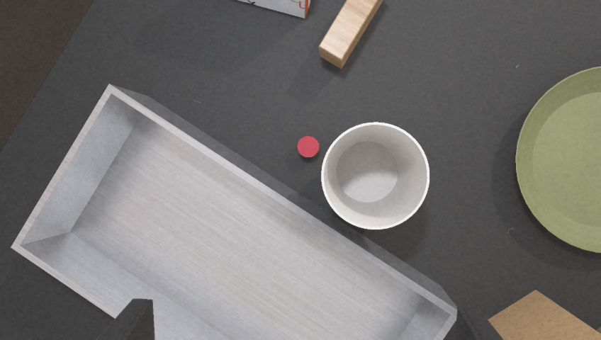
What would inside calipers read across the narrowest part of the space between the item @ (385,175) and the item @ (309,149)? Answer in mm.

16

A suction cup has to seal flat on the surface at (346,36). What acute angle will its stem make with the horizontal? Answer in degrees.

90

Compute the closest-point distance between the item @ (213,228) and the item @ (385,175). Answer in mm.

14

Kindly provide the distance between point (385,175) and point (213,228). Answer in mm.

157

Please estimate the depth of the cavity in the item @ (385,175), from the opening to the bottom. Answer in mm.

97

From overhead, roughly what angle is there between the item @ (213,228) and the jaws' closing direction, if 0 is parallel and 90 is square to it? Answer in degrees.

32

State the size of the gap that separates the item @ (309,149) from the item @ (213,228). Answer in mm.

30

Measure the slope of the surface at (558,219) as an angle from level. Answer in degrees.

37

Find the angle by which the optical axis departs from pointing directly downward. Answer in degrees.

5

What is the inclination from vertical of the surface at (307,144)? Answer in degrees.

90

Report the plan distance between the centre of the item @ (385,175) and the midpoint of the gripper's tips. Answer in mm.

56

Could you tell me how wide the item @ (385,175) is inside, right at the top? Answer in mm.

67

